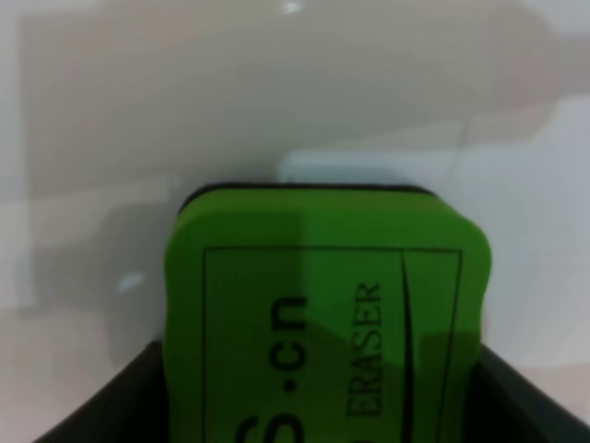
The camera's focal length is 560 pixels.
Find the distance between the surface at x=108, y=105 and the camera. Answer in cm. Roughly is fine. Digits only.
11
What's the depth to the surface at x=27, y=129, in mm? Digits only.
112
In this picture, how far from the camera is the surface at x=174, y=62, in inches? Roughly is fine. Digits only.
4
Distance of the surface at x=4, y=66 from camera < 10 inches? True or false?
true
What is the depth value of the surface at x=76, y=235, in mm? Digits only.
120
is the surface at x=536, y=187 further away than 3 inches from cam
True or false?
true
